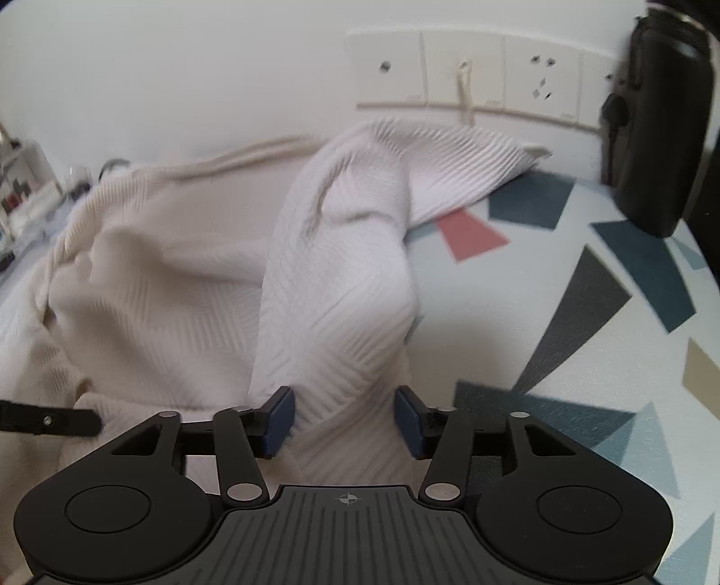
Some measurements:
Answer this for the image: point (297, 342) closer to the camera than point (515, 141)?
Answer:
yes
Answer this for the image: point (256, 102) closer to the camera than point (99, 162)?
Answer:
yes
Answer this for the image: point (90, 127) closer to the camera than point (281, 150)?
Answer:
no
What's the depth of point (226, 148) in this frame?
Answer:
17.7 inches
